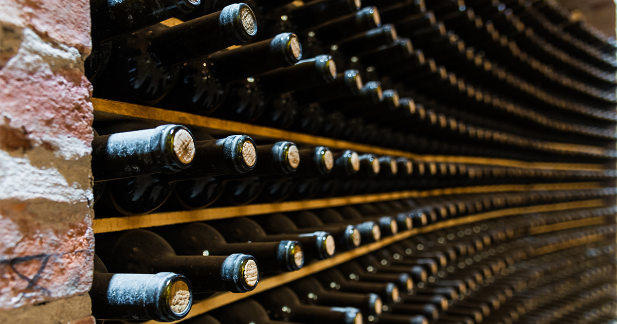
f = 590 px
| the wine bottle @ (x=165, y=258) depth from viewpoint | 0.504 metres |
